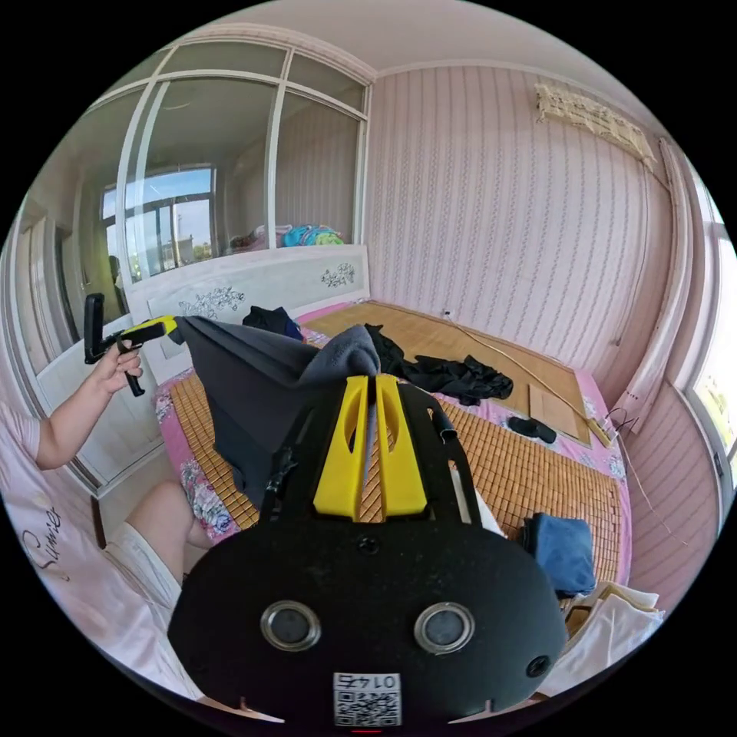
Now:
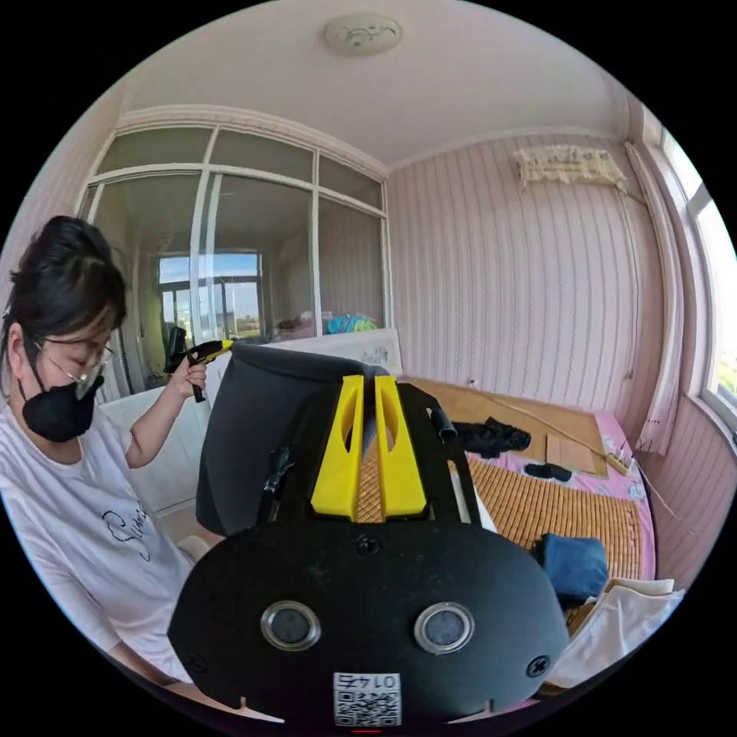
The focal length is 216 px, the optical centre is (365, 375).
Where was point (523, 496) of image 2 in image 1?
[508, 457]
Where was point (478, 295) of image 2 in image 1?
[467, 218]
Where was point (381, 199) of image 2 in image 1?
[364, 102]
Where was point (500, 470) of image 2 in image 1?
[481, 422]
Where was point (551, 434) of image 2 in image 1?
[533, 384]
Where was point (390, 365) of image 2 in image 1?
[356, 287]
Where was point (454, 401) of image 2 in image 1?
[426, 332]
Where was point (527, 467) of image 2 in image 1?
[510, 421]
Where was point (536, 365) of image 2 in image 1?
[521, 306]
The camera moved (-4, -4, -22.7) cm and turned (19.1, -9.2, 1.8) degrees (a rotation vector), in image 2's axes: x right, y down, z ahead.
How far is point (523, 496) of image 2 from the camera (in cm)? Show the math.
Same point in image 1: (508, 457)
Lens distortion: too large to triangulate
Depth ≈ 64.1 cm
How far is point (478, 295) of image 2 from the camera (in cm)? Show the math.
Same point in image 1: (467, 218)
Lens distortion: too large to triangulate
Depth ≈ 162.8 cm
